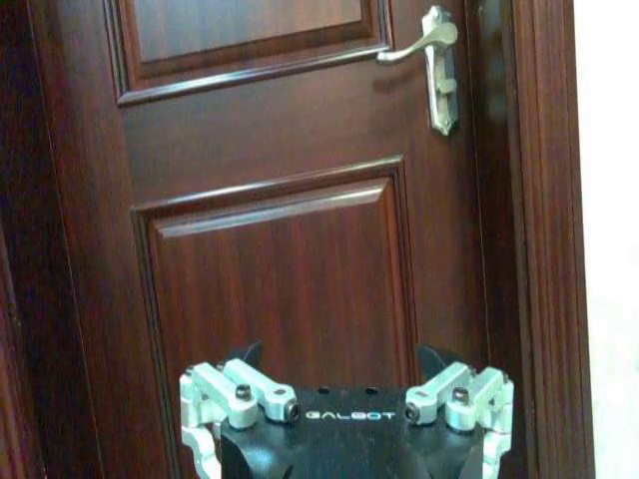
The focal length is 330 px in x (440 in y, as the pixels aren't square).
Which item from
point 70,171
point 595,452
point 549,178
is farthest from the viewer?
point 70,171

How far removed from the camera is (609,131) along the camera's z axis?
1.444 feet

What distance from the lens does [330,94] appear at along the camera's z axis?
54.4 centimetres

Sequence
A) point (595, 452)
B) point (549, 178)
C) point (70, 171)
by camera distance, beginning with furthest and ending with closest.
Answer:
point (70, 171) → point (595, 452) → point (549, 178)

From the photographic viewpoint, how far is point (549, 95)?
1.381 ft

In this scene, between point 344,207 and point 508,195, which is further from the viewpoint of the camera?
point 344,207

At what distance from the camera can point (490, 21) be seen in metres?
0.464

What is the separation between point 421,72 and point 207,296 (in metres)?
0.465

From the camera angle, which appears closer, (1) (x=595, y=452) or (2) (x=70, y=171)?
(1) (x=595, y=452)

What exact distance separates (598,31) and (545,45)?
8.2 cm

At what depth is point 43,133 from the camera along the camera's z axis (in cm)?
54.2

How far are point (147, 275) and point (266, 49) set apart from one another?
0.358 meters

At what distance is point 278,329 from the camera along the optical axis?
57.8cm

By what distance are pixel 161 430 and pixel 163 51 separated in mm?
502

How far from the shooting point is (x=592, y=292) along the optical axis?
1.497 feet

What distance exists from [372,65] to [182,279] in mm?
427

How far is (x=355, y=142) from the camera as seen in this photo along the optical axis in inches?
21.61

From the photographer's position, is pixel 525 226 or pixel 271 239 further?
pixel 271 239

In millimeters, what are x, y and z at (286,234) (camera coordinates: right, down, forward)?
(-67, -13, 564)

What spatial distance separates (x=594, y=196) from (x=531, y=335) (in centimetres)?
16.7

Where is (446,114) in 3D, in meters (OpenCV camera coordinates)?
(0.200, -0.159, 0.533)

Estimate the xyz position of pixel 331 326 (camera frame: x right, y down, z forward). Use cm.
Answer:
(1.3, 11.0, 57.6)

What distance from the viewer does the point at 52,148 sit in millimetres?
553
